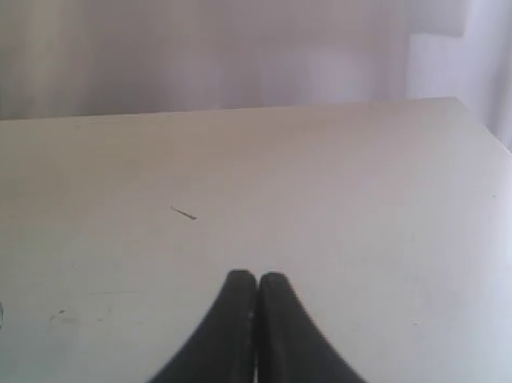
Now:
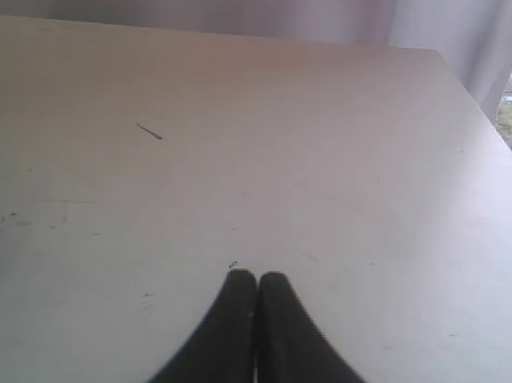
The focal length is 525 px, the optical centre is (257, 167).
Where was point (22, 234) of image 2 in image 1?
[71, 331]
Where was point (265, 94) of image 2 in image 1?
[290, 162]
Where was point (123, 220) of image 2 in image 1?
[164, 306]
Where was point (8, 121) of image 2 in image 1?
[51, 220]
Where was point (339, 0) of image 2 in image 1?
[351, 61]
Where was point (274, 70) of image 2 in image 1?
[296, 137]
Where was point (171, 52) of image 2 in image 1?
[197, 133]
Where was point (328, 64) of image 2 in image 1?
[348, 124]
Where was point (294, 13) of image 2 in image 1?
[310, 79]
